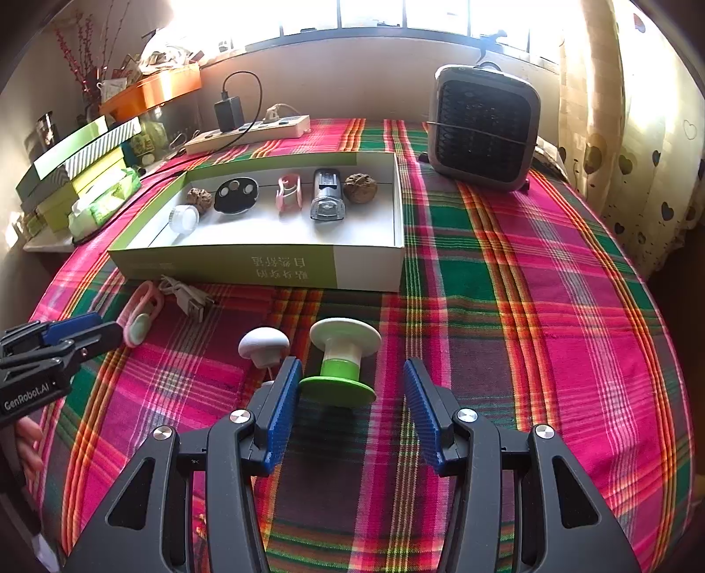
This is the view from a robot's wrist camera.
Question: Estimate the camera's range to the spot at (176, 143).
Answer: ~19.3 inches

Question: Estimate the camera's range to the spot at (349, 257).
Answer: ~5.8 inches

Question: Estimate the camera's range to the spot at (411, 231).
Answer: ~8.2 inches

Question: Estimate the camera's range to the spot at (314, 416).
Answer: ~4.7 inches

Question: Estimate the camera's range to the spot at (406, 184).
Answer: ~10.3 inches

Question: Estimate the camera's range to the spot at (517, 181).
Answer: ~9.0 inches

Question: How far does the camera sit from the spot at (274, 302)?
Answer: ~6.5 inches

Question: Say how far the spot at (314, 416) is from the spot at (349, 257).
Answer: ~3.3 inches

